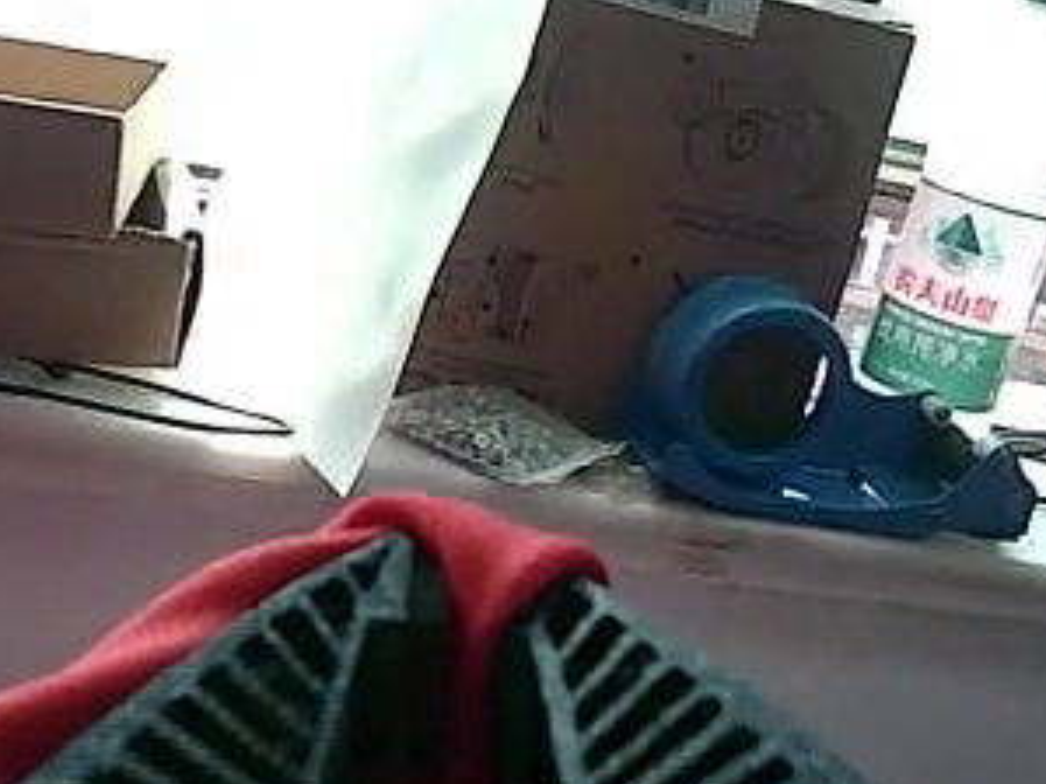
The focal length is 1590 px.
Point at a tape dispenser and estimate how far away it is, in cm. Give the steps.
Position in the image: (869, 460)
Endpoints: (655, 333), (925, 533)
Apparent size = √((925 - 655)² + (533 - 333)²) = 336 px
Real size ≈ 12.8 cm
Depth = focal length × real size / apparent size = 1590 × 12.8 / 336 = 60.6 cm
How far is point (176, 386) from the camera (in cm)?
57.4
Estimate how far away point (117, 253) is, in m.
0.55
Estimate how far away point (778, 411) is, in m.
0.63
